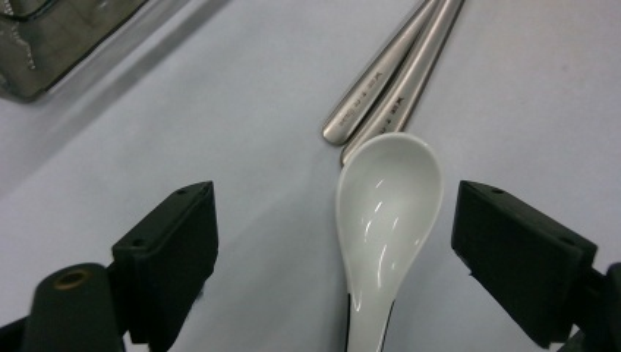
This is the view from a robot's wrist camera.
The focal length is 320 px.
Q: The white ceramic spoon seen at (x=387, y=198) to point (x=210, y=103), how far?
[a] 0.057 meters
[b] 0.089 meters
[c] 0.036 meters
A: b
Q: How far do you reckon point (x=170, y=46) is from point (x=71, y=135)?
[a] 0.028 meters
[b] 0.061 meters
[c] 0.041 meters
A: b
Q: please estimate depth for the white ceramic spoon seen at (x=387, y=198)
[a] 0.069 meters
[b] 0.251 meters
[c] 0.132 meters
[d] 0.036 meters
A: c
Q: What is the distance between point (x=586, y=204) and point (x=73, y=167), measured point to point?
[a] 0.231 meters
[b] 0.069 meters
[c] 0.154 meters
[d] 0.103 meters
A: a
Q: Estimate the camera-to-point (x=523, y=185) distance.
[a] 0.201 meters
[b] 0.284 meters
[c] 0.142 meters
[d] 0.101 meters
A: c
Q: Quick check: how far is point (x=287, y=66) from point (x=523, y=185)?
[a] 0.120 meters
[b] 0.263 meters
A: a
